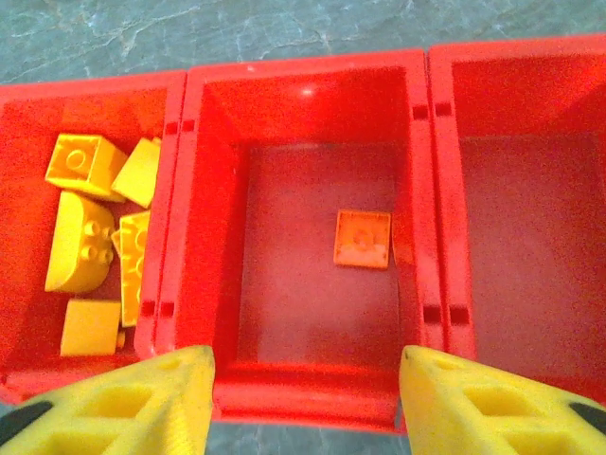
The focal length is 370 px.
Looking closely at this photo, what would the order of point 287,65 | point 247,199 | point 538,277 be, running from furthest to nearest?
point 247,199 → point 538,277 → point 287,65

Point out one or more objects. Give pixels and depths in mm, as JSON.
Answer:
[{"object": "yellow legos", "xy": [80, 242], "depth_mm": 230}]

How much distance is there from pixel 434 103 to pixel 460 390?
13.1 cm

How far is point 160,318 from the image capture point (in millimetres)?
162

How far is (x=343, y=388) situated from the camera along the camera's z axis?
0.178 meters

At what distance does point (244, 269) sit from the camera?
0.239 m

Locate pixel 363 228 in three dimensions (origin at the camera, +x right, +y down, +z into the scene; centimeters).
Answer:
(3.4, 0.3, 22.2)

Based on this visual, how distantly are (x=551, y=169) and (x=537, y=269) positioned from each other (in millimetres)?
63

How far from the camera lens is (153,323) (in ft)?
0.529

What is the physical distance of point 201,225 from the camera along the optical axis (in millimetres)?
184

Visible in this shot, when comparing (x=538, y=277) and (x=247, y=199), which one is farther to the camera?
(x=247, y=199)

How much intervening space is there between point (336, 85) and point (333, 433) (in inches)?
7.54

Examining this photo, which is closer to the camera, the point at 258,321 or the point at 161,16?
the point at 258,321

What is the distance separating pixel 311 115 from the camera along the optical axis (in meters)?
0.214

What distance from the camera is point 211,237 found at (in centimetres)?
19.5

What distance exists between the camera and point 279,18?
28.9cm

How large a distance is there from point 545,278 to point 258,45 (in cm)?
25.5

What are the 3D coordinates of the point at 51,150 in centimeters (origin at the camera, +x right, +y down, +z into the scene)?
(-16.5, -4.8, 23.8)
